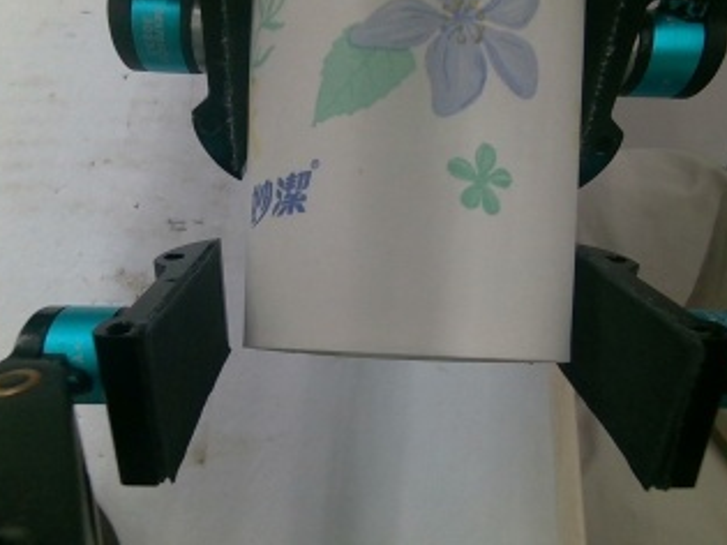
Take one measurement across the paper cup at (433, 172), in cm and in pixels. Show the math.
Actual size ≈ 4.3 cm
Endpoints: (247, 167), (575, 177)
Size in the image = √((575 - 247)² + (177 - 167)²) = 328 px
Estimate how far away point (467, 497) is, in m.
0.195
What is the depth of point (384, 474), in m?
0.196
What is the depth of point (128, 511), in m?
0.190
